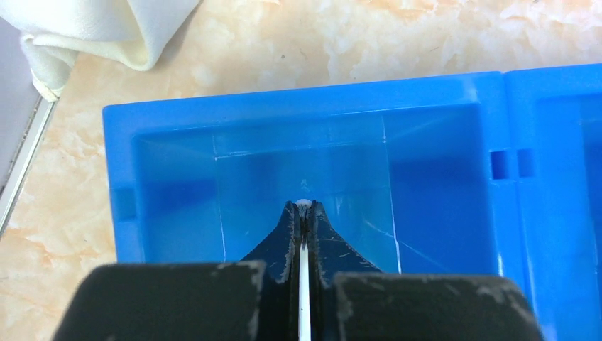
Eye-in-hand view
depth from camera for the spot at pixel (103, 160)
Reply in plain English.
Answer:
The spot at pixel (103, 160) lies at roughly 0.216 m from the camera.
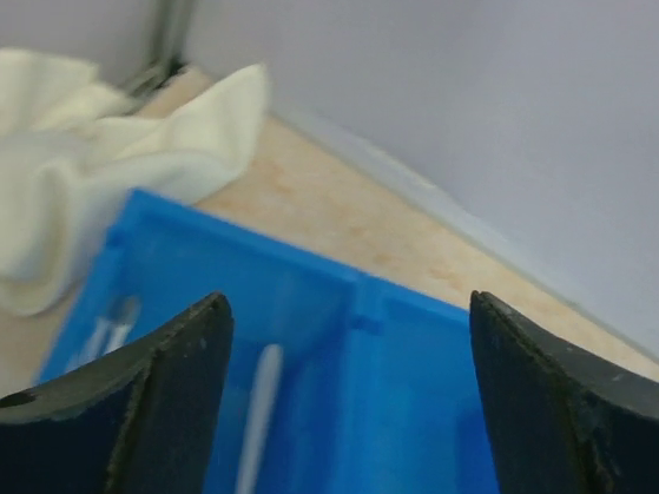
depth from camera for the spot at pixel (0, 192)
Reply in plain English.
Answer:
The spot at pixel (0, 192) lies at roughly 0.282 m from the camera.
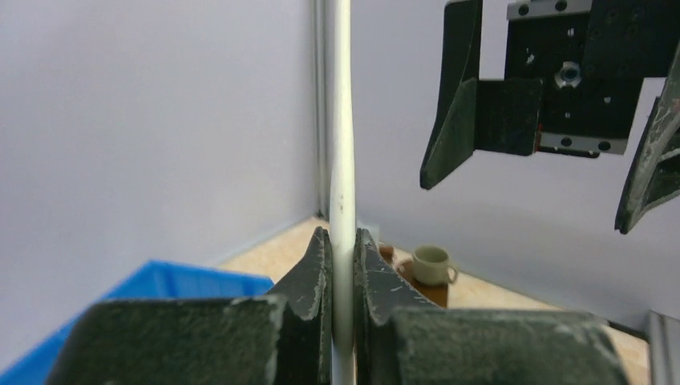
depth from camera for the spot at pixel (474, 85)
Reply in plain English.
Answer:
The spot at pixel (474, 85) lies at roughly 0.220 m from the camera.
